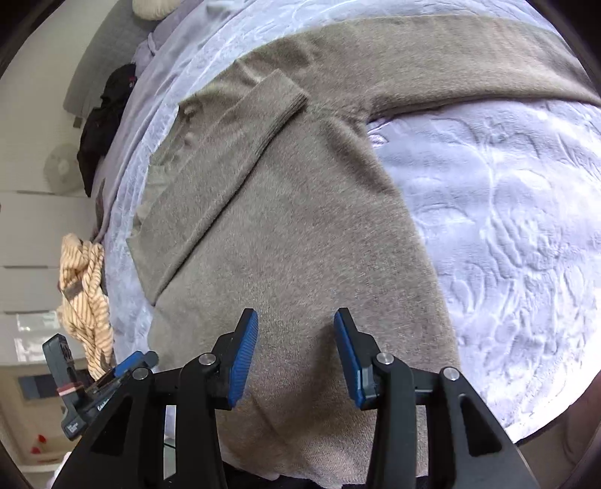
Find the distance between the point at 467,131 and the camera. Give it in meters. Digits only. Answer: 0.108
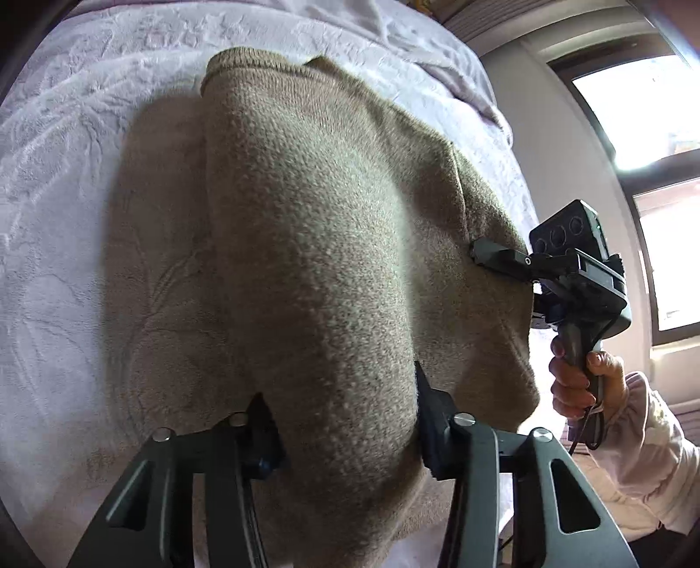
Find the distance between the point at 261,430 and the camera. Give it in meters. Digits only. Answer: 0.080
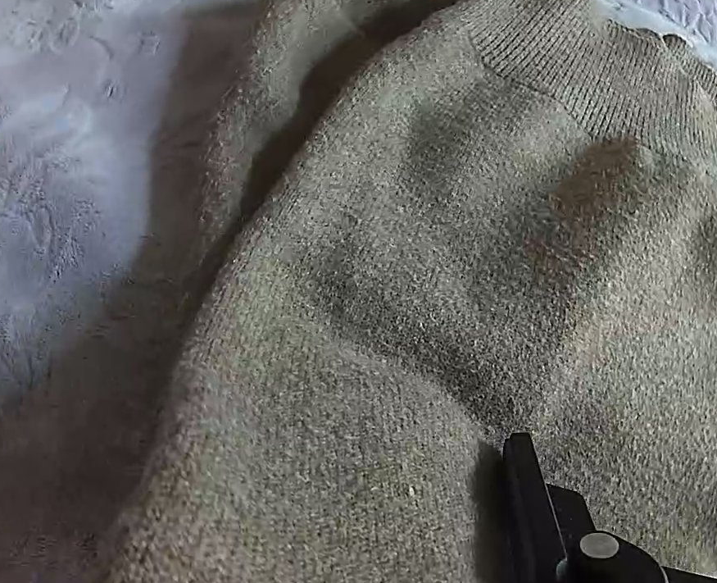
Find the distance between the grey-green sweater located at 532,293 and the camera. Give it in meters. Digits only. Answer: 0.137
